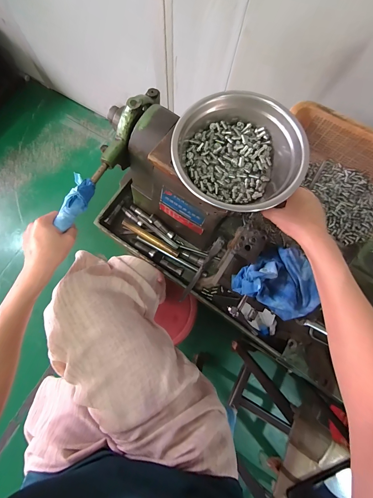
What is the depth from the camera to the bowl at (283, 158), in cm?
34.5
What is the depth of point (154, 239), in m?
0.615
